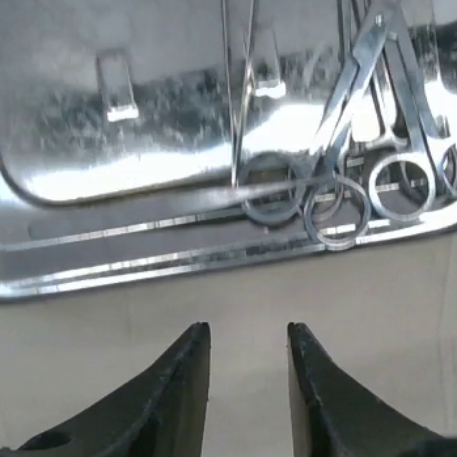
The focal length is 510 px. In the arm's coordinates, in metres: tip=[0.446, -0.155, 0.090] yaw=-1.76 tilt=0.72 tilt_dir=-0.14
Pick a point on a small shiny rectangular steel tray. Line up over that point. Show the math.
Small shiny rectangular steel tray: at (43, 60)
Going straight down, the gripper lands at: (263, 282)
Gap right in the picture ≈ -0.089 m
Gap up in the picture ≈ 0.091 m
Picture right, in the arm's axes = (cos(yaw), sin(yaw)) = (cos(-1.76), sin(-1.76)) = (-0.188, -0.982)
Picture up, in the arm's axes = (-sin(yaw), cos(yaw)) = (0.982, -0.188)
Move = gap right × picture right + gap up × picture up = -0.089 × (-0.188, -0.982) + 0.091 × (0.982, -0.188) = (0.106, 0.070) m
New position = tip + move = (0.446, -0.155) + (0.106, 0.070) = (0.552, -0.085) m
Distance to move = √(0.106² + 0.070²) = 0.127 m
Lined up already (within 0.02 m)? 0.127 ≥ 0.02, so no
